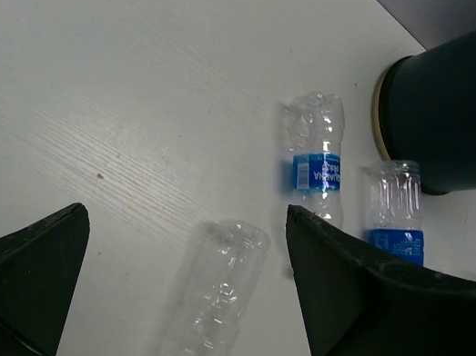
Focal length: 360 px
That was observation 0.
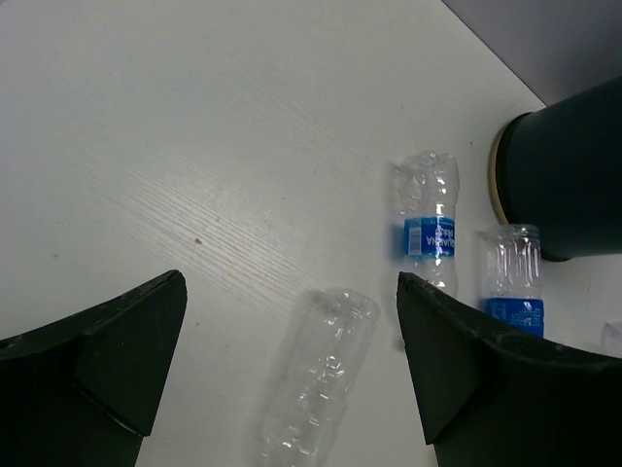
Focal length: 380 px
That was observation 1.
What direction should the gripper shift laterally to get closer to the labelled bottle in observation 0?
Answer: Right.
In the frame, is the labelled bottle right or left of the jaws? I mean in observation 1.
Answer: Right.
